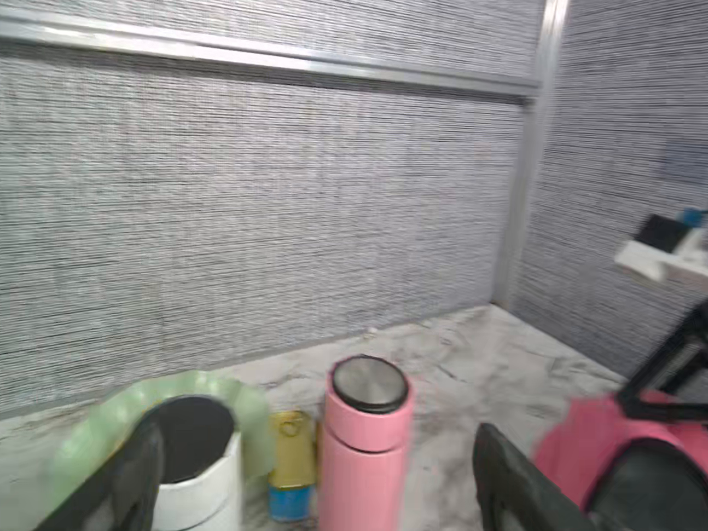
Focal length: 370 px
Query: Relative to my gripper, is the small can at pixel x=293, y=477 on the left or the right?
Result: left
Query: How should I move, left or right, to get my gripper in line with the lid at pixel x=370, y=384?
Result: right
Query: Let me know the depth of the small can at pixel x=293, y=477. Use inches. Digits only.
Result: 15.0
Query: Distance the end effector must still advance to come level with the pink cloth at pixel x=581, y=445 in inches? Digits only.
Result: 4.2
